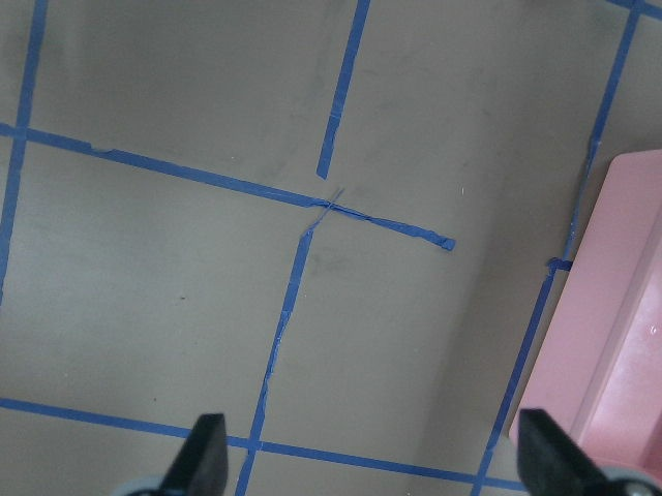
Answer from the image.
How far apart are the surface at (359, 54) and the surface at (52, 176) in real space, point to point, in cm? 27.3 centimetres
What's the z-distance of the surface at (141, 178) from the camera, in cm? The surface at (141, 178) sits about 40.1 centimetres away.
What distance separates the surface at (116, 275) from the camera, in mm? Looks like 413 millimetres.
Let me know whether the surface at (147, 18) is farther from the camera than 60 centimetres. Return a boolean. False
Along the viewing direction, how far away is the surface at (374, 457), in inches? 18.5 inches or so.
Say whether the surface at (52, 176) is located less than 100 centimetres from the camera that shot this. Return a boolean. True
